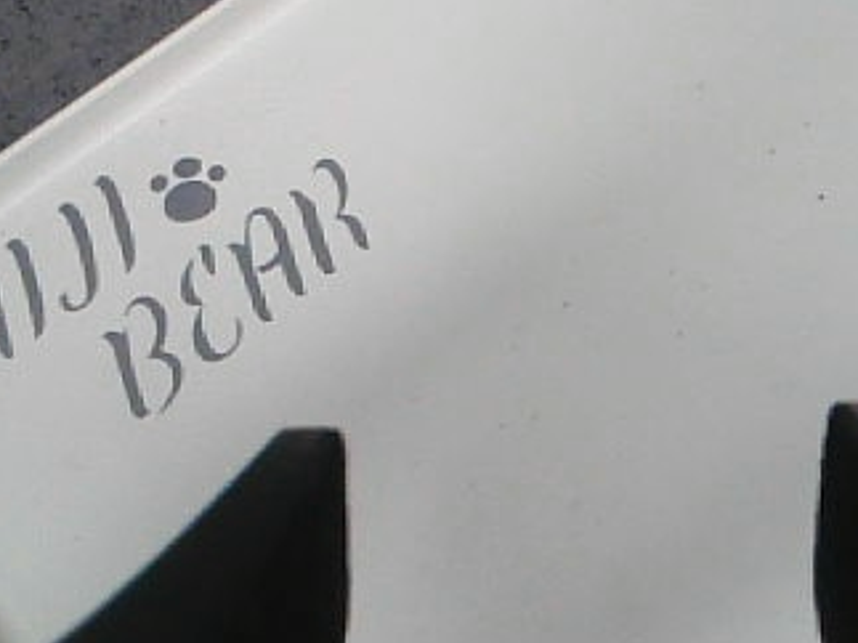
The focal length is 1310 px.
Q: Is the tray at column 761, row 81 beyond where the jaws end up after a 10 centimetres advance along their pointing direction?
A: yes
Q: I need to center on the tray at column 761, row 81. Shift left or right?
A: Right, judging by the image.
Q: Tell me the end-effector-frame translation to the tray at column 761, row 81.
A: It's 5.9 centimetres right, 4.4 centimetres down and 26.4 centimetres forward.
